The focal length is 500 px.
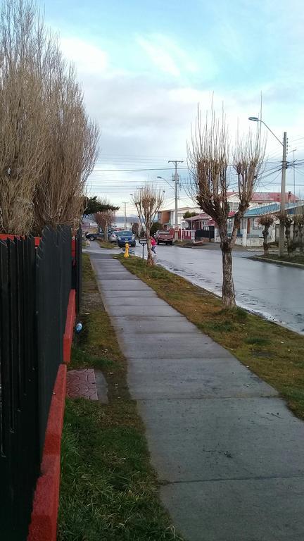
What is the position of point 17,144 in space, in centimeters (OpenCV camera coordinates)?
(-240, -225, 889)

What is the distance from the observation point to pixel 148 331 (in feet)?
27.9

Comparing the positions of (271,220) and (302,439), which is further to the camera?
(271,220)

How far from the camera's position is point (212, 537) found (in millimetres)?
2881

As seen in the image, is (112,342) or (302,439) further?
(112,342)

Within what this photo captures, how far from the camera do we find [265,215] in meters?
36.2

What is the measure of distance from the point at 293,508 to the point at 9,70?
336 inches

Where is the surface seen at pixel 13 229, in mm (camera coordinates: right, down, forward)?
(-2629, -765, 9383)

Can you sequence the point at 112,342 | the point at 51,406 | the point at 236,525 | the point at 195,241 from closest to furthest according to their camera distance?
the point at 236,525 → the point at 51,406 → the point at 112,342 → the point at 195,241

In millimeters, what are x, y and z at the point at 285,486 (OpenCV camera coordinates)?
(923, 1493, 3434)

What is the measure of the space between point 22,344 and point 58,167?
425 inches

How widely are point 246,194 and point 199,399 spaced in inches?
223

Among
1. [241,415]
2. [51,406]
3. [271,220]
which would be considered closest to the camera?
[51,406]

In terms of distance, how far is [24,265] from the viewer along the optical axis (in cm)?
248

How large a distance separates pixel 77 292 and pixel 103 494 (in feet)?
24.4

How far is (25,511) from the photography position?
2.35 metres

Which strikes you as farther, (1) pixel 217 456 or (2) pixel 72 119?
(2) pixel 72 119

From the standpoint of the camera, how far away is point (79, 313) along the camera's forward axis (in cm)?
1034

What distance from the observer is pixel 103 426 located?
14.2 ft

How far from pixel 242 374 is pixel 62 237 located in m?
3.34

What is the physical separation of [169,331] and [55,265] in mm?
3958

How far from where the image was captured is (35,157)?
360 inches

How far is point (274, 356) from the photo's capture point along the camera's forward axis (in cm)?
719
